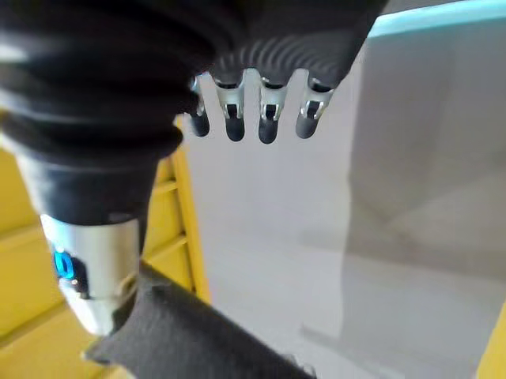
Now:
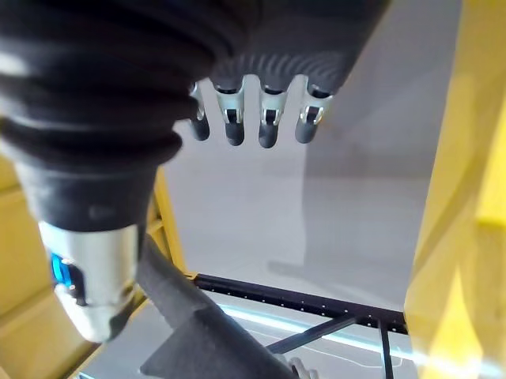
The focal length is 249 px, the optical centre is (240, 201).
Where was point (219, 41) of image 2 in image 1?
on the gripper
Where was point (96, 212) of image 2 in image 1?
on the gripper
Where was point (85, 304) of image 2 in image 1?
on the gripper
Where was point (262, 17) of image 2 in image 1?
on the gripper
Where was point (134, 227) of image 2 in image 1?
on the gripper
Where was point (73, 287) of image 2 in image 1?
on the gripper
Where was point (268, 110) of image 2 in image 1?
moved
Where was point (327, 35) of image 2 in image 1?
on the gripper
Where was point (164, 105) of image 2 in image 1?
on the gripper
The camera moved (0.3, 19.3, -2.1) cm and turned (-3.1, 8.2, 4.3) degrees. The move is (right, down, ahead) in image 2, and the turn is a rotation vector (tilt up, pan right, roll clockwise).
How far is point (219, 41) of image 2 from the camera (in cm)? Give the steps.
Match in image 1: it moves with the camera, so can't triangulate
Depth: about 6.1 cm
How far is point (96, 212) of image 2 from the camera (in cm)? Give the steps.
Match in image 1: it moves with the camera, so can't triangulate
Depth: about 6.0 cm
